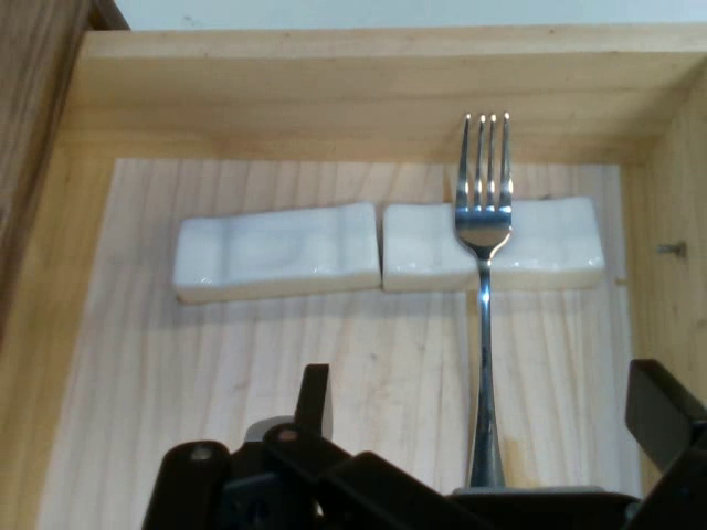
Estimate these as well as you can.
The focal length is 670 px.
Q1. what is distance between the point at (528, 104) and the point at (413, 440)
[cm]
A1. 16.7

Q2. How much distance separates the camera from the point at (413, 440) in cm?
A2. 31.5

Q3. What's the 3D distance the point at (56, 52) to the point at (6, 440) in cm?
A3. 18.9

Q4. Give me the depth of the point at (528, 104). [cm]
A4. 31.5

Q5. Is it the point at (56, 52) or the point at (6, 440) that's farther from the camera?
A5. point at (6, 440)

